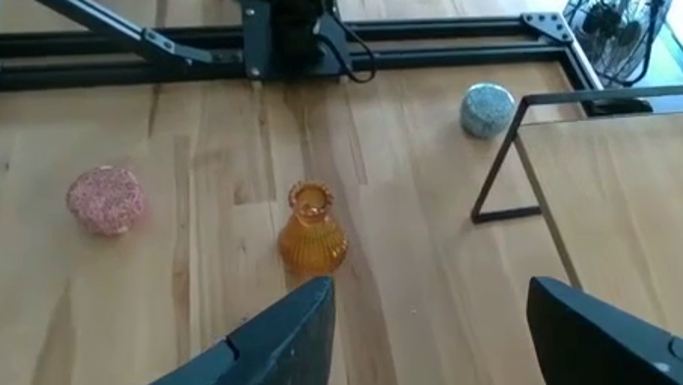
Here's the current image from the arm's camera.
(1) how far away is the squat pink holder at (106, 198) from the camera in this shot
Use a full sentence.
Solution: Relative to the camera, the squat pink holder at (106, 198) sits at a depth of 0.475 m.
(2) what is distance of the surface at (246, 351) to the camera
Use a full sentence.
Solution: From the lens, the surface at (246, 351) is about 0.071 m away.
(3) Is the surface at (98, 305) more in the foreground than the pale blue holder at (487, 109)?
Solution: Yes.
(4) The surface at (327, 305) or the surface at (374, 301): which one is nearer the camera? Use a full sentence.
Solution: In the comparison between the surface at (327, 305) and the surface at (374, 301), the closer to the camera is the surface at (327, 305).
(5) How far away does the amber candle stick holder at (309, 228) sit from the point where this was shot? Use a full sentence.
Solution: The camera depth at the amber candle stick holder at (309, 228) is 0.453 m.
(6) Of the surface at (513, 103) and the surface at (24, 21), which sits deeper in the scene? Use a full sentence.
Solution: Measured from the camera, the farther of the surface at (513, 103) and the surface at (24, 21) is the surface at (24, 21).
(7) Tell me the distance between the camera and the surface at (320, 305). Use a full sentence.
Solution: Judging by eye, the surface at (320, 305) is 0.090 m from the camera.
